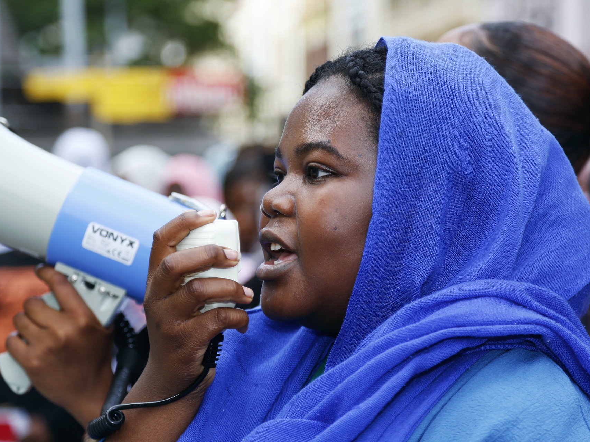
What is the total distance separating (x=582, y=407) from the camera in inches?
38.2

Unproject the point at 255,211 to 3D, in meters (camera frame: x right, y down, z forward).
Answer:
(-0.28, -0.06, 4.26)

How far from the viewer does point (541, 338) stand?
1.01m

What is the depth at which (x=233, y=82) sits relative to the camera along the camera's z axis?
1726 centimetres

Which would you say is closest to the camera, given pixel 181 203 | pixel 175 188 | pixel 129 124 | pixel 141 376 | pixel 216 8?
pixel 141 376

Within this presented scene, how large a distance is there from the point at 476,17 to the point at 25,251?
10919 mm

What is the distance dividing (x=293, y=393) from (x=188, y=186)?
13.0 feet

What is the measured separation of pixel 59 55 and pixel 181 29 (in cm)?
538

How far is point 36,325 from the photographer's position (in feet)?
5.41

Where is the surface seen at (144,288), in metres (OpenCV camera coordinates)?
(-0.37, 0.17, 1.51)

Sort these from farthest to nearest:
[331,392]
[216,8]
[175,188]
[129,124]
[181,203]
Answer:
1. [216,8]
2. [129,124]
3. [175,188]
4. [181,203]
5. [331,392]

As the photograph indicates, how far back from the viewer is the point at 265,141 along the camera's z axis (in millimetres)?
11374

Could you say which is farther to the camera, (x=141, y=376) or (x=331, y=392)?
(x=141, y=376)

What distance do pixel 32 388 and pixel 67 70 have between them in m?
16.4

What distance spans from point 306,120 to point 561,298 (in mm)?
562

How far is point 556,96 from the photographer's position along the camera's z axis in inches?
66.3

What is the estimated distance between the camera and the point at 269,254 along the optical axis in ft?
3.99

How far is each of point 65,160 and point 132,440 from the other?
77 cm

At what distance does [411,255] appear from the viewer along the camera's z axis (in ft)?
3.53

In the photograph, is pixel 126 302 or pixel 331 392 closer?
pixel 331 392

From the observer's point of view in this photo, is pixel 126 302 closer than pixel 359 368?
No

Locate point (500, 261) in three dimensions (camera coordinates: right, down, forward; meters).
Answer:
(0.35, 0.07, 1.05)

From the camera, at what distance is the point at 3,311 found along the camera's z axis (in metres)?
2.86
